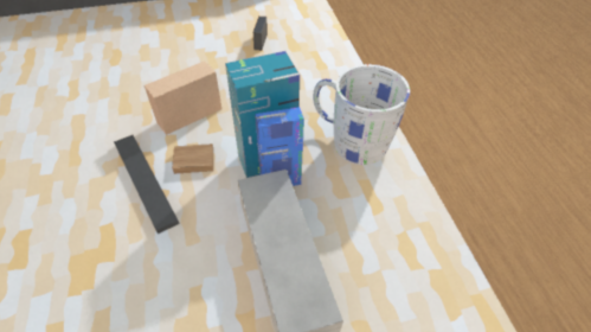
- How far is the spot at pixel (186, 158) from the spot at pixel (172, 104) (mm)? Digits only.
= 87
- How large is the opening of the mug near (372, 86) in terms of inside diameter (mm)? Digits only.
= 91
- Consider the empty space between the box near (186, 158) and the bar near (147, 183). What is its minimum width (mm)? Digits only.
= 25
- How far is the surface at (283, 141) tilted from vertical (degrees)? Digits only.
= 0
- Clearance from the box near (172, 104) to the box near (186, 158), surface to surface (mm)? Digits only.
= 42
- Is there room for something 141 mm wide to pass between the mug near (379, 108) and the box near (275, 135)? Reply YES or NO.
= NO.
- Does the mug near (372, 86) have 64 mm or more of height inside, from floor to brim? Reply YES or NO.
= YES.
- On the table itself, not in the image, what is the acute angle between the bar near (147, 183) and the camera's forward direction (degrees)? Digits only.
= 33
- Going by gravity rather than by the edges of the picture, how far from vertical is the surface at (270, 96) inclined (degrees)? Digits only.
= 0
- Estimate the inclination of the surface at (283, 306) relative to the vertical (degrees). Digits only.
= 90
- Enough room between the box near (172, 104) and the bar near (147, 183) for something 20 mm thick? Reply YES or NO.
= YES.
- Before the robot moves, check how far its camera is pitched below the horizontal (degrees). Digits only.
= 50
